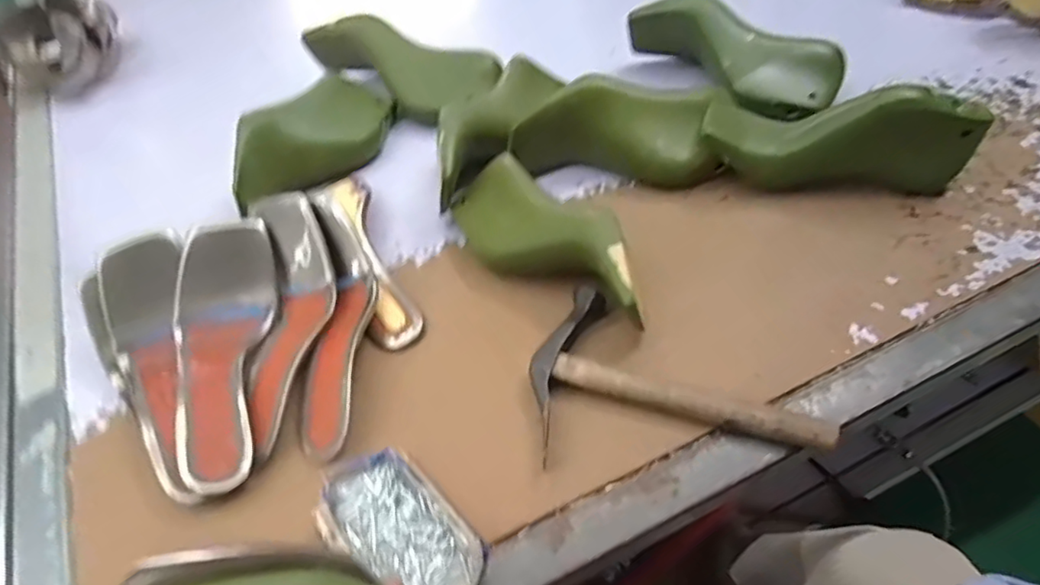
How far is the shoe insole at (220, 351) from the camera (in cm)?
49.7
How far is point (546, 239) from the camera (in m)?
0.487
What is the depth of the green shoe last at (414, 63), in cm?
68.7
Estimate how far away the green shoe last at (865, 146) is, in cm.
55.2
